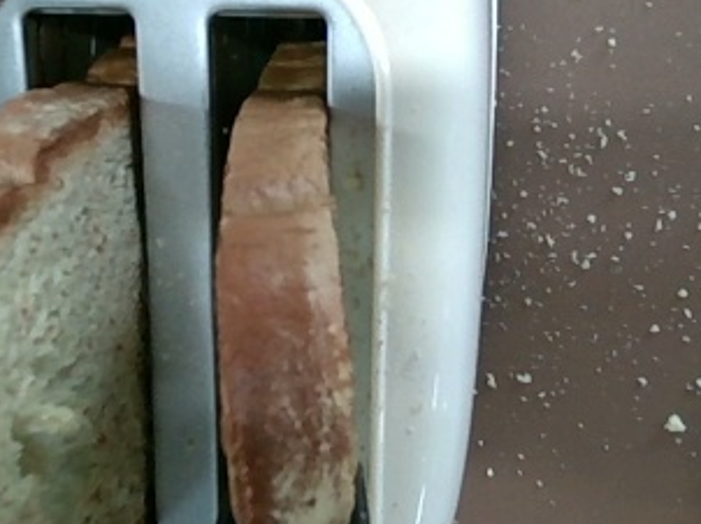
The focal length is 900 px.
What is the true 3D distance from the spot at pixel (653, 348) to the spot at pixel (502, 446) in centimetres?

about 7.3 centimeters

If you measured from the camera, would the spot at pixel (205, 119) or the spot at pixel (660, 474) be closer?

the spot at pixel (205, 119)

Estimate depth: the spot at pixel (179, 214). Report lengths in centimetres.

about 20.0 centimeters

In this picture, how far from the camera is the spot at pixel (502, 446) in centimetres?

about 37.9 centimeters

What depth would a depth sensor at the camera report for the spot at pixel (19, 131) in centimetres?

about 16.2 centimeters

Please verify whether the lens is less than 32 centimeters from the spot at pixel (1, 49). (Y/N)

Y

